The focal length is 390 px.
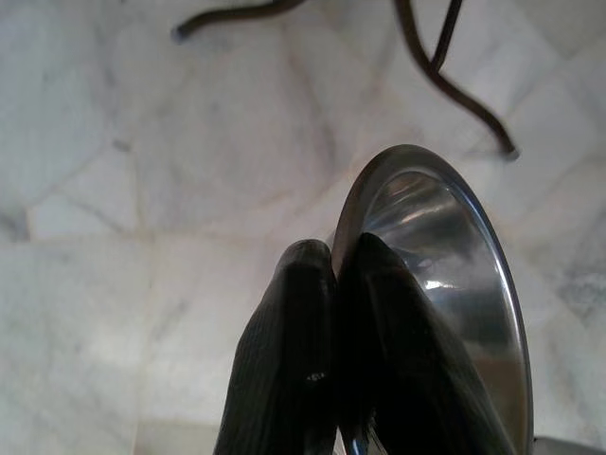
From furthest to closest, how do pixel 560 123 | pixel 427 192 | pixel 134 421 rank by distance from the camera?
pixel 560 123
pixel 134 421
pixel 427 192

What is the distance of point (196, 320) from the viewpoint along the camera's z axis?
66.9 centimetres

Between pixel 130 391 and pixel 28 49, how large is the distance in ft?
2.387

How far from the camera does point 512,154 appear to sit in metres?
0.765

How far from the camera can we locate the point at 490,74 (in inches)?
31.24

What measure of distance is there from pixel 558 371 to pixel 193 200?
2.307 feet

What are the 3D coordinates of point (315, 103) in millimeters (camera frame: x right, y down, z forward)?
(16, -233, 725)

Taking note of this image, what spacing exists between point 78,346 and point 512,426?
0.715m

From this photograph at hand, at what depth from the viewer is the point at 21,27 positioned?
812 mm

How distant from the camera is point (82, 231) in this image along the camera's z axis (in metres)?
0.685

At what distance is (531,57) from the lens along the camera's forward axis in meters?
0.814

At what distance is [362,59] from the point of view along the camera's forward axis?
2.495 ft

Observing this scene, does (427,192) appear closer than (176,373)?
Yes

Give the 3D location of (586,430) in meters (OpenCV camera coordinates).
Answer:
(0.476, 0.347, 0.656)

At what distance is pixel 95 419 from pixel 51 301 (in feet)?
0.712

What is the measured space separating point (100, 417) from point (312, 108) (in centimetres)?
66.3

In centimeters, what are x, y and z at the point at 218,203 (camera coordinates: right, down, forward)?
(-15.8, -4.3, 68.5)

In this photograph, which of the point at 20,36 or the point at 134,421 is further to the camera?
the point at 20,36

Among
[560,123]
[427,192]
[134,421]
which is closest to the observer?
[427,192]

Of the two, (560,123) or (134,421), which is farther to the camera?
(560,123)

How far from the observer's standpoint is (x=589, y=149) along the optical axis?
797mm

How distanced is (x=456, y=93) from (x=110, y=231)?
635 millimetres

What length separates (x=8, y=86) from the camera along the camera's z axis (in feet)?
2.571
